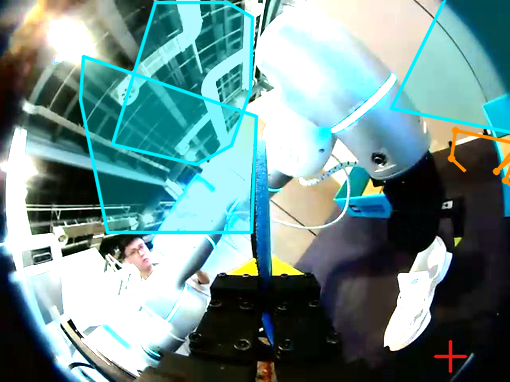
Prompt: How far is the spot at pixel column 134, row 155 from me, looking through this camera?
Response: The distance between the lens and the spot at pixel column 134, row 155 is 4.40 metres.

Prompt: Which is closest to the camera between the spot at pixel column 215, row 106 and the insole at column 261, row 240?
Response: Checking the spot at pixel column 215, row 106 against the insole at column 261, row 240, the one with less depth is the insole at column 261, row 240.

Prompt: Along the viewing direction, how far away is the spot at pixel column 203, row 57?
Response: The spot at pixel column 203, row 57 appears at a camera distance of 3.61 metres.

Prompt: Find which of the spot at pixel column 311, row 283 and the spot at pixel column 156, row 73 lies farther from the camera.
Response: From the camera's viewpoint, the farther of the spot at pixel column 311, row 283 and the spot at pixel column 156, row 73 is the spot at pixel column 156, row 73.

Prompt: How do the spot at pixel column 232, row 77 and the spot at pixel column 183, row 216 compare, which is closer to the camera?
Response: Comparing the spot at pixel column 232, row 77 with the spot at pixel column 183, row 216, the nearer to the camera is the spot at pixel column 183, row 216.

